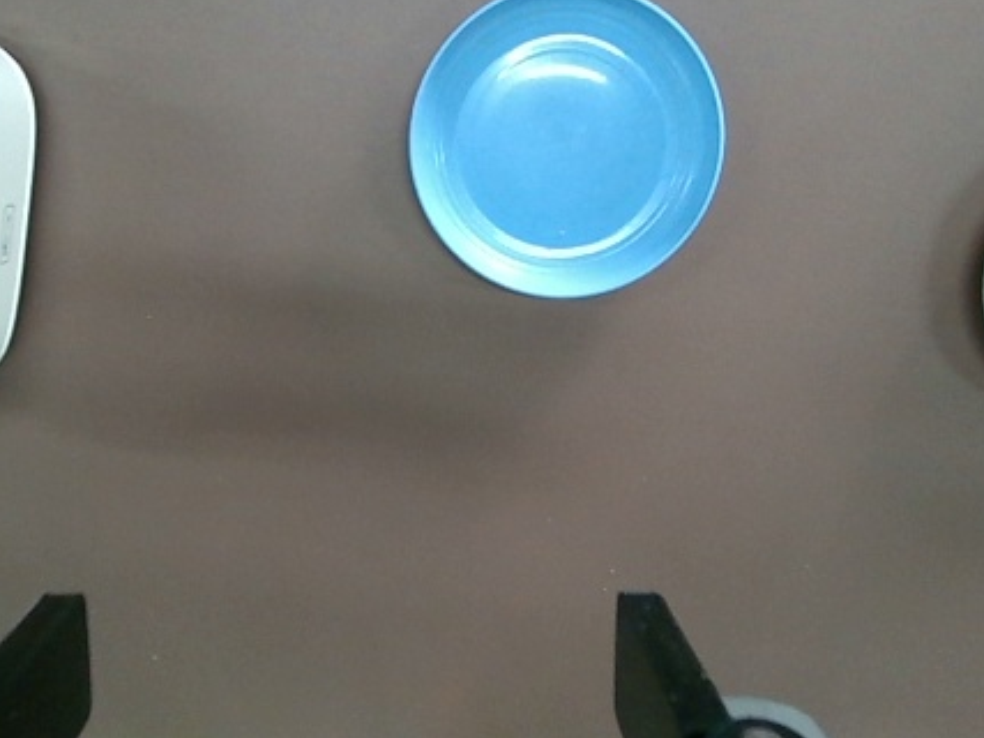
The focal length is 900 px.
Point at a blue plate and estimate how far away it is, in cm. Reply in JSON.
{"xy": [570, 123], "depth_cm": 58.1}
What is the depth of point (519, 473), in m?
0.64
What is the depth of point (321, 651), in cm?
66.3
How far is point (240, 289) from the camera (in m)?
0.61
